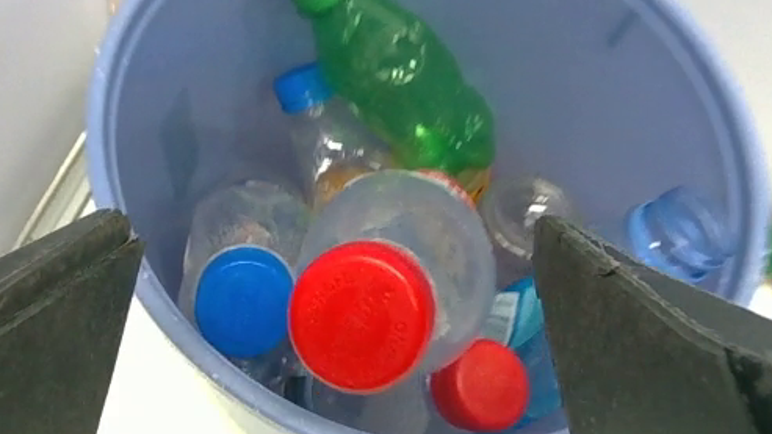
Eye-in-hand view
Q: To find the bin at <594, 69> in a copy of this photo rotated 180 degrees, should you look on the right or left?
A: Left
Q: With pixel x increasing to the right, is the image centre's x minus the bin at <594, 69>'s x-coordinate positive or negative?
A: Negative
